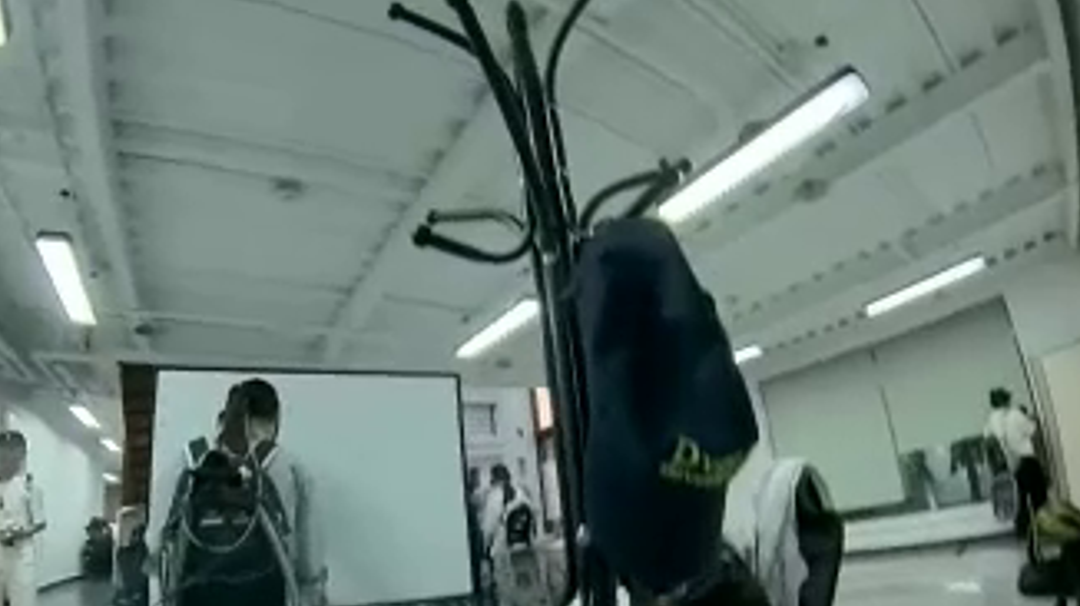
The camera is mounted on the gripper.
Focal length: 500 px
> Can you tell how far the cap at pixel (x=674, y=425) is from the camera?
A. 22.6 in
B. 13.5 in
B
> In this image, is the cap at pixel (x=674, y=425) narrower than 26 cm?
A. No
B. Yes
B
